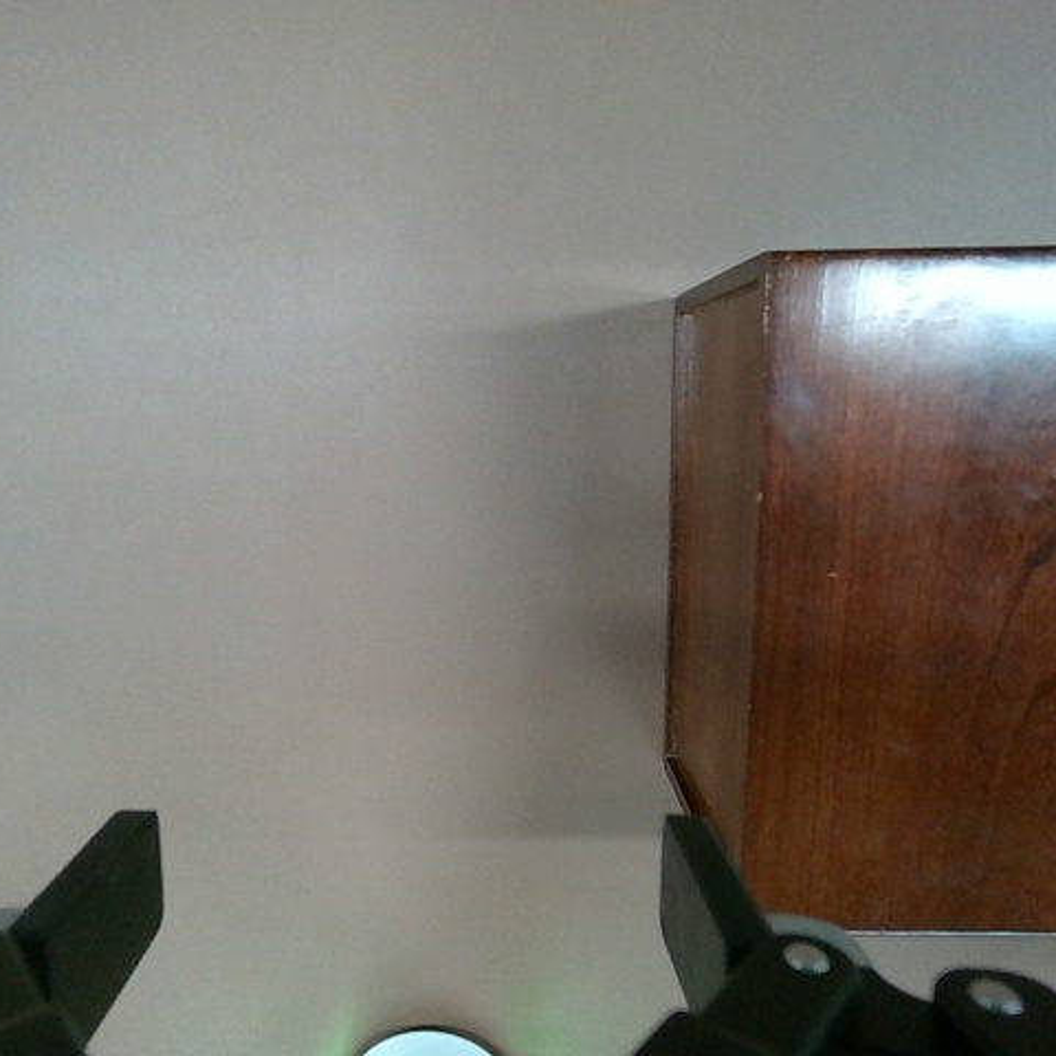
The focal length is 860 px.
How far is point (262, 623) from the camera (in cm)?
64.3
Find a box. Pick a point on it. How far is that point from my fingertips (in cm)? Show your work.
Where the fingertips would meet: pixel (411, 859), depth ~ 16.4 cm
Box: pixel (942, 597), depth ~ 40.7 cm
Ahead = object depth - fingertip depth = 40.7 - 16.4 = 24.3 cm
Right of the fingertips ~ 24.0 cm
Down from the fingertips ~ -3.3 cm
Total distance = sqrt(ahead**2 + right**2 + down**2) = sqrt(24.3**2 + 24.0**2 + (-3.3)**2) = 34.3 cm
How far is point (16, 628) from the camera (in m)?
0.651
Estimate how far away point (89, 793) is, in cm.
67.2
